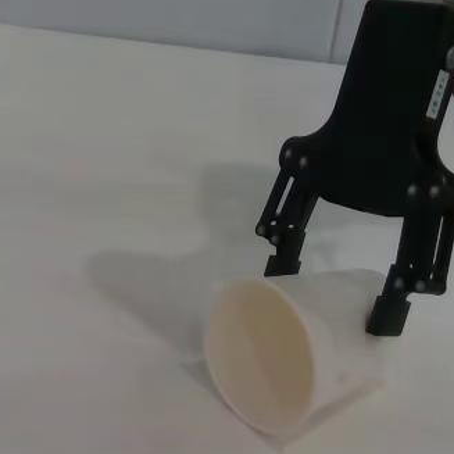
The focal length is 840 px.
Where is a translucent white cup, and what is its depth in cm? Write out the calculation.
Position in the image: (289, 349)
Opposite edges: (207, 362), (380, 347)
Span in pixels = sqrt((380 - 207)^2 + (362 - 347)^2) = 174 px
Physical span ≈ 8.2 cm
Depth = focal length * physical span / span in pixels = 840 * 8.2 / 174 = 39.6 cm
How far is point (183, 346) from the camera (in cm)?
45.6
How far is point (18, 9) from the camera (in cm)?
90.6
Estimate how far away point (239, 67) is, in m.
0.844
